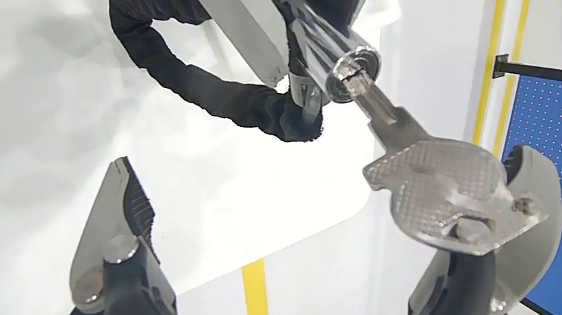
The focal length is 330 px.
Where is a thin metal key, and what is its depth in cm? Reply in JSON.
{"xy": [453, 199], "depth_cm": 7.8}
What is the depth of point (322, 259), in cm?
161.4
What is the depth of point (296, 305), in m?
1.613
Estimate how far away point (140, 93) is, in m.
0.350
